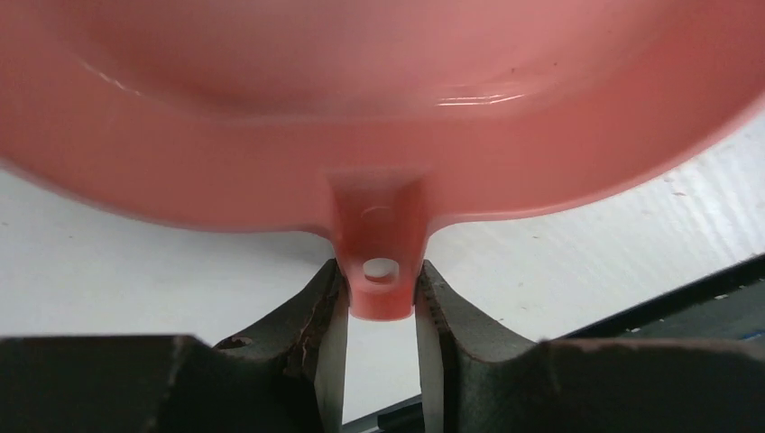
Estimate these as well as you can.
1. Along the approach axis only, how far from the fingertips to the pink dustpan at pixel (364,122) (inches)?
The pink dustpan at pixel (364,122): 0.5 inches.
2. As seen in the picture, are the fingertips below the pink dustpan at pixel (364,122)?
Yes.
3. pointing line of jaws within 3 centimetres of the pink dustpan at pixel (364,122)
No.
